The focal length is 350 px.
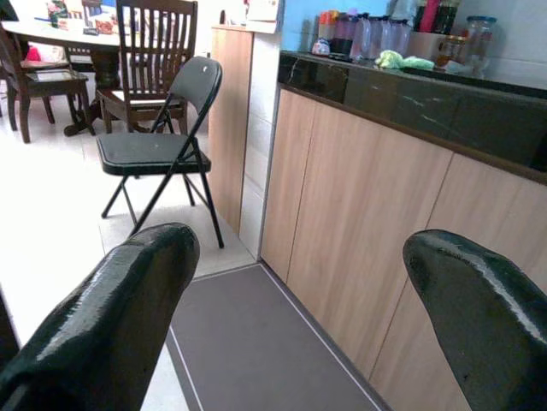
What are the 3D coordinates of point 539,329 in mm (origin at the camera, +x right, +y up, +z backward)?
(47, -23, -60)

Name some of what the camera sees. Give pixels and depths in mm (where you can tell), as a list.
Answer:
- black folding chair (163, 145)
- wooden counter (385, 215): 847 mm

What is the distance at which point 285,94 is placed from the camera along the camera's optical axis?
1.116 m

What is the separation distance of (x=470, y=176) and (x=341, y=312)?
0.584 m

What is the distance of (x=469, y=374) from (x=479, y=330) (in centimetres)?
1.2

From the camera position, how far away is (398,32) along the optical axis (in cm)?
104.5

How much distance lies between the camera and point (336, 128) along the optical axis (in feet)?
3.099

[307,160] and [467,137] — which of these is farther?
[307,160]

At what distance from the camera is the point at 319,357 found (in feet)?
3.518

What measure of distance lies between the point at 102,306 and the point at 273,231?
1.275 meters

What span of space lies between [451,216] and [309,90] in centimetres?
53.6

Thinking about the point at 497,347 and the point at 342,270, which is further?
the point at 342,270

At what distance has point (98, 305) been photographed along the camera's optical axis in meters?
0.061

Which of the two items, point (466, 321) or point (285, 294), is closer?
point (466, 321)

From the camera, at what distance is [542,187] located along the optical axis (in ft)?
1.819

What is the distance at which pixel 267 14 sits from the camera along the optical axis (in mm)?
1080

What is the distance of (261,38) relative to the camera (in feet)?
3.826

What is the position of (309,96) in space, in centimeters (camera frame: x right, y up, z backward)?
(10.6, 30.2, -101.5)
